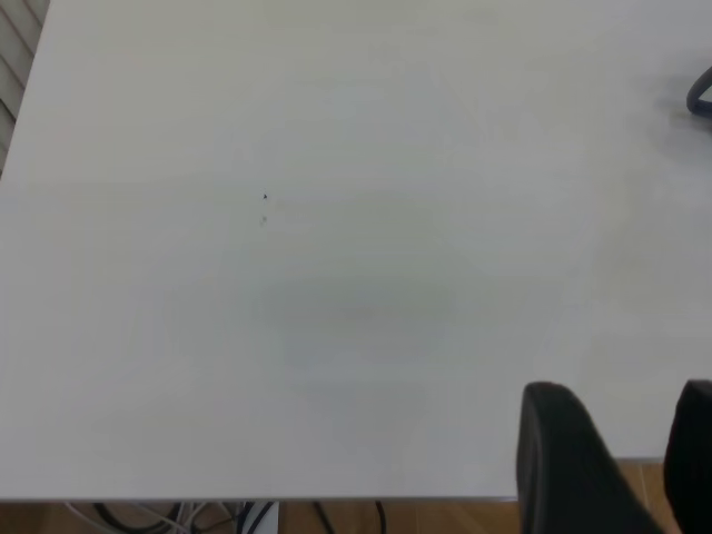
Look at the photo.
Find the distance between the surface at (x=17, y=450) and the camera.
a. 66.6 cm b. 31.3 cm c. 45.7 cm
c.
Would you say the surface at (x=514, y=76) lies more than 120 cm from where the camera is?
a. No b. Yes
a.
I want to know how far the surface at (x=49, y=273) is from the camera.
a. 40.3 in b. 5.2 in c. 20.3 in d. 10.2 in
c.
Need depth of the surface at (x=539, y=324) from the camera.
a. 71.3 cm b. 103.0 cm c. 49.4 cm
c.
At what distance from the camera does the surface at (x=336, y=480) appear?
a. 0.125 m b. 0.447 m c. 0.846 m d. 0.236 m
b.
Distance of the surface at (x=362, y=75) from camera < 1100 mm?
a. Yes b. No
a.
